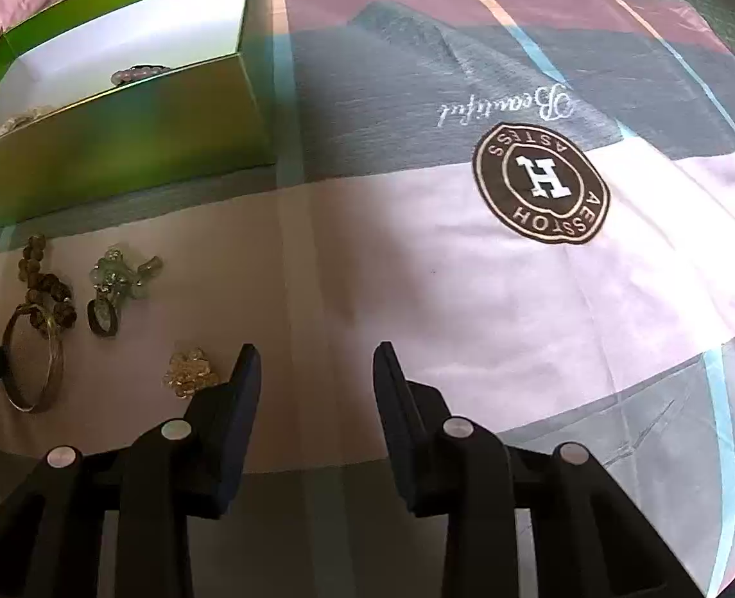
the point at (65, 6) vs the point at (610, 288) farther = the point at (65, 6)
Euclidean distance the point at (570, 189) to the point at (65, 6) = 42.2 cm
distance camera to the point at (40, 207) = 18.1 cm
the point at (569, 359) depth value = 15.8 cm
Distance (the point at (40, 207), the point at (476, 72)) = 29.3 cm
the point at (392, 82)/the point at (570, 189) closer to camera = the point at (570, 189)
viewer distance to the point at (476, 72) = 21.5 cm
